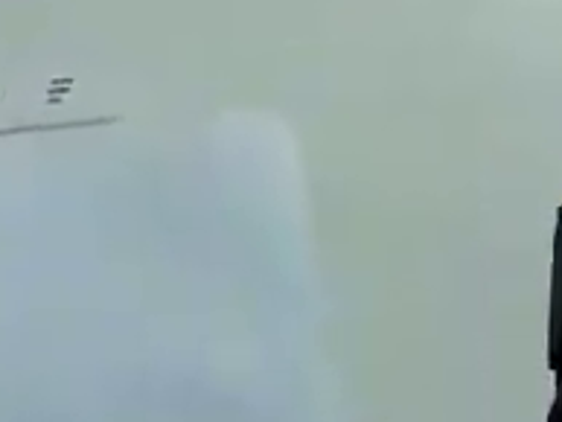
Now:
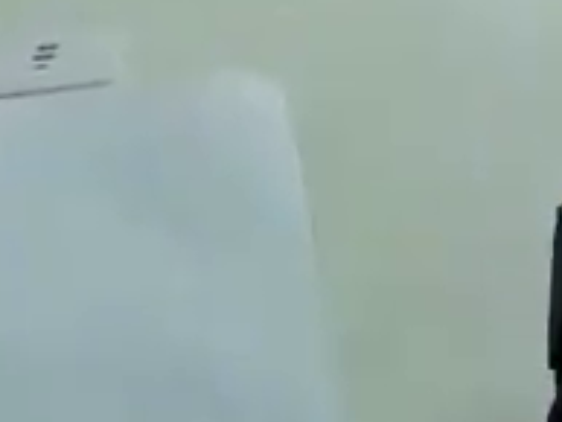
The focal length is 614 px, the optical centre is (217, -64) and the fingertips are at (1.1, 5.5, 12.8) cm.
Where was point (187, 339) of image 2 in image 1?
[193, 362]
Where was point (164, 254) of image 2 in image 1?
[172, 284]
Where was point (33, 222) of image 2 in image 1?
[45, 253]
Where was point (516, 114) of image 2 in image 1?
[518, 145]
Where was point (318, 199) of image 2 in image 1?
[324, 231]
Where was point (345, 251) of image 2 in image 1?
[349, 279]
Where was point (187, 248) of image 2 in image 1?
[195, 279]
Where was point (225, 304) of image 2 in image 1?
[231, 331]
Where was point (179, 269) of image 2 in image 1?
[186, 298]
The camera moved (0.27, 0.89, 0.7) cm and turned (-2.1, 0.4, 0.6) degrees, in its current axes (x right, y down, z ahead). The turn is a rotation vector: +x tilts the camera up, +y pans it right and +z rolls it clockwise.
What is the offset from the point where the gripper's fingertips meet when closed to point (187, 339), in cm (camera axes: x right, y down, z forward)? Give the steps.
Same point in image 1: (193, 362)
Lens distortion: too large to triangulate
Depth ≈ 14.7 cm
Right of the camera ≈ -0.8 cm
Down from the camera ≈ 11.5 cm
Offset = (right, down, depth) − fingertips = (-0.8, 11.5, 14.7) − (1.1, 5.5, 12.8) = (-1.9, 6.0, 1.9) cm
Between the fingers? no
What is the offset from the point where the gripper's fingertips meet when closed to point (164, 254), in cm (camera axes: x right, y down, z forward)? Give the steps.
Same point in image 1: (172, 284)
Lens distortion: too large to triangulate
Depth ≈ 18.0 cm
Right of the camera ≈ -1.7 cm
Down from the camera ≈ 10.4 cm
Offset = (right, down, depth) − fingertips = (-1.7, 10.4, 18.0) − (1.1, 5.5, 12.8) = (-2.8, 4.9, 5.2) cm
Between the fingers? no
